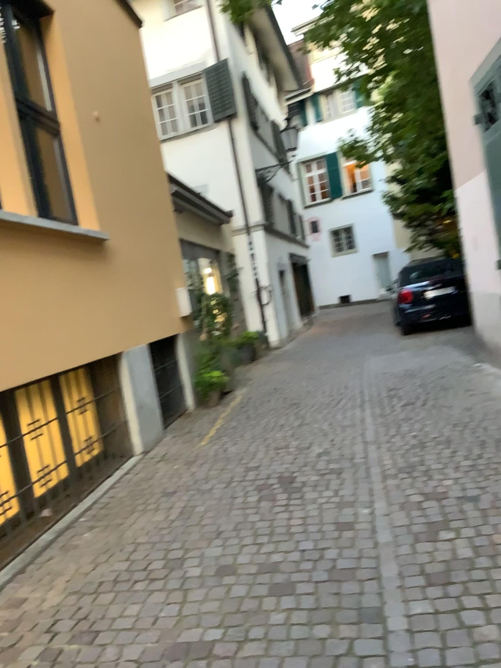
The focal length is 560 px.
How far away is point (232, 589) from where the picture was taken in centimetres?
262

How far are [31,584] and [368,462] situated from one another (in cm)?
237

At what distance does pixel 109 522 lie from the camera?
12.1 feet

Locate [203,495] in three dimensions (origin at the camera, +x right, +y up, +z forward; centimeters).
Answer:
(-32, -119, 393)

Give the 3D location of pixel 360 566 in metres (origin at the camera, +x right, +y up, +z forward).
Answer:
(0.53, -1.14, 2.66)

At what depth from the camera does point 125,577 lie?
9.52 ft

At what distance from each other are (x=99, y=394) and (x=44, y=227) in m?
1.45

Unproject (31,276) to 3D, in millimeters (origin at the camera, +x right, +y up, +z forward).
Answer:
(-1524, 350, 3908)

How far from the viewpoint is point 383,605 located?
2330 mm

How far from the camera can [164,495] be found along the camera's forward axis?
13.2 feet

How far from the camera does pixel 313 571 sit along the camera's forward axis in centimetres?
268

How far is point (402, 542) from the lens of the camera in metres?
2.82

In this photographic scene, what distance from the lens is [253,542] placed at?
307 centimetres

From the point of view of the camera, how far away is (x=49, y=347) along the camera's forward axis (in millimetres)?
3982

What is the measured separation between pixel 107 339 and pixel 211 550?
8.05 feet

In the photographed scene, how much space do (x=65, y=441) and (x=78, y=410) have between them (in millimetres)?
283

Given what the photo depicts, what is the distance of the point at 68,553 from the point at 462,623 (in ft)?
7.28
